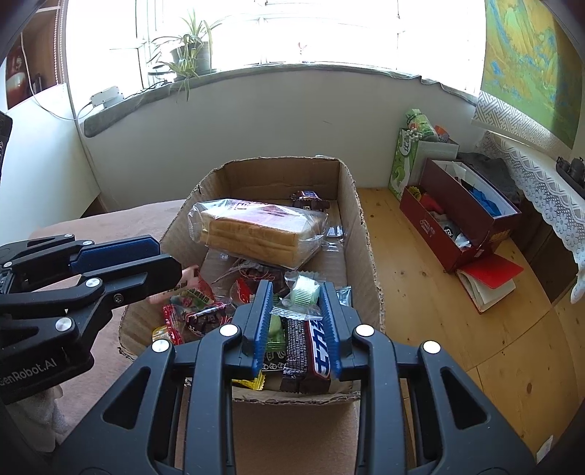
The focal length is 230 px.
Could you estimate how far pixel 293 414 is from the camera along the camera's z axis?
4.84 inches

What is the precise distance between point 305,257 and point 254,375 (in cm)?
11.1

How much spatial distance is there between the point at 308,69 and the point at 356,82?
147mm

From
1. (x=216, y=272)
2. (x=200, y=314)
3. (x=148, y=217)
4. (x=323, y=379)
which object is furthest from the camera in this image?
(x=148, y=217)

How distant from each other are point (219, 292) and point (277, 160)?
0.179 metres

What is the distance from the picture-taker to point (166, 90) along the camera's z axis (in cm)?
49.9

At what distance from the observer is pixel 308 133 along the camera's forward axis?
65.4 cm

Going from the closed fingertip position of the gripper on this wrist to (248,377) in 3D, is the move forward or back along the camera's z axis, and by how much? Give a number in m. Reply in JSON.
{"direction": "back", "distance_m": 0.063}

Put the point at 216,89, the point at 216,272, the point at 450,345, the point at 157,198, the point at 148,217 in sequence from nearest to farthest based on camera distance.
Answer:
the point at 216,272, the point at 148,217, the point at 450,345, the point at 216,89, the point at 157,198

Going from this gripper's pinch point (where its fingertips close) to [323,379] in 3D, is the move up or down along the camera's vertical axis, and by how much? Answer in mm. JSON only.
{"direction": "down", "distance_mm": 61}

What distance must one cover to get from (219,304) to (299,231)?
0.269 ft

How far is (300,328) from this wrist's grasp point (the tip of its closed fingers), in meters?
0.035

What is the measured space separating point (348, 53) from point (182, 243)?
4.708 ft

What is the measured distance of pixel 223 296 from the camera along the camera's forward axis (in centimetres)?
18.7

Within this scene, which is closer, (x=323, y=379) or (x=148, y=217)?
(x=323, y=379)

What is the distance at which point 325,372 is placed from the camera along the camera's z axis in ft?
0.417

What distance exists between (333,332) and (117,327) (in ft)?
0.767

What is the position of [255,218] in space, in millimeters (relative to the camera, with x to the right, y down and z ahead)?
(-31, -10, 178)

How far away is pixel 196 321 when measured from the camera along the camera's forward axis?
0.472ft

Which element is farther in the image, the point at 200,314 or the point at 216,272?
the point at 216,272

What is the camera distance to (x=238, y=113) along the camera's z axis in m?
0.588

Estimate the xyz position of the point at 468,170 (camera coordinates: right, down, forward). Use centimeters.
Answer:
(57.5, -19.8, 55.7)

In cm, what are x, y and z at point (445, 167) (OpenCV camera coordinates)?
(49.8, -20.9, 59.8)

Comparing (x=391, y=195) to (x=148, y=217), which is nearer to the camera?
(x=148, y=217)

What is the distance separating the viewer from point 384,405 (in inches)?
1.75

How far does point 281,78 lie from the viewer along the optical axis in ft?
1.749

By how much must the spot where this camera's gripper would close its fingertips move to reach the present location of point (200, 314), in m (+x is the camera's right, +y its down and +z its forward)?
(-0.069, 0.025, 0.018)
